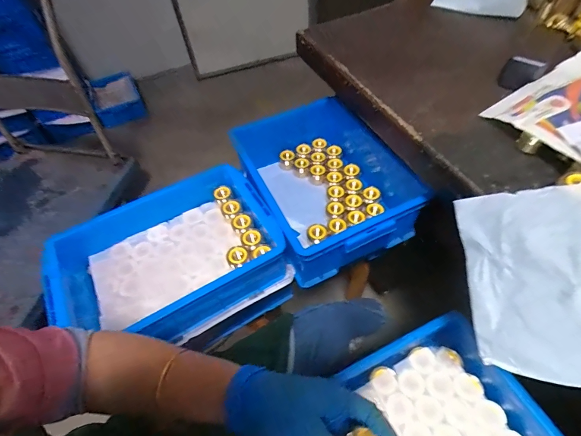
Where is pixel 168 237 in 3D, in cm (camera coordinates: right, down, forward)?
(-23.1, 3.7, 60.7)

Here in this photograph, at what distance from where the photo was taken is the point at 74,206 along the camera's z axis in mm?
1194

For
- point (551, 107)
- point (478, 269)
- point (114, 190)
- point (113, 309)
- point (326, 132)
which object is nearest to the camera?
point (478, 269)

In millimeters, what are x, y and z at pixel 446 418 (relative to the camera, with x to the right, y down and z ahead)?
(232, 299, 475)

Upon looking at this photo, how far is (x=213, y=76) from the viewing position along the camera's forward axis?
1.957m

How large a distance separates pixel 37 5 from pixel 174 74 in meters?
0.920

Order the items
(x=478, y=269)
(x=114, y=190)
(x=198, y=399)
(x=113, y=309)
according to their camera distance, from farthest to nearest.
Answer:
1. (x=114, y=190)
2. (x=113, y=309)
3. (x=478, y=269)
4. (x=198, y=399)

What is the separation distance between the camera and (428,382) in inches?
19.87

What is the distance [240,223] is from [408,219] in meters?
0.303

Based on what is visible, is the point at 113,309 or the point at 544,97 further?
the point at 113,309

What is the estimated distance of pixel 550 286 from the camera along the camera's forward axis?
1.116ft

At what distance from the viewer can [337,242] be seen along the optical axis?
1.623 feet

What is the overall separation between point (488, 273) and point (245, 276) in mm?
332

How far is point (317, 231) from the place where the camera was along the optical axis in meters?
0.606

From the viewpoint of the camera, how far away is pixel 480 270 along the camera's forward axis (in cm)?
38.4

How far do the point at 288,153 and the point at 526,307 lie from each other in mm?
527

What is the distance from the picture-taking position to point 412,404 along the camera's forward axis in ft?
1.601

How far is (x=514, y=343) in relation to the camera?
343 millimetres

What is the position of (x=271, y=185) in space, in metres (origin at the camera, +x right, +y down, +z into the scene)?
(-0.046, -0.077, 0.765)

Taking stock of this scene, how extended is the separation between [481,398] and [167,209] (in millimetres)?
618

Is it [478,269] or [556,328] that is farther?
[478,269]

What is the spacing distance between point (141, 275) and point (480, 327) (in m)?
0.520
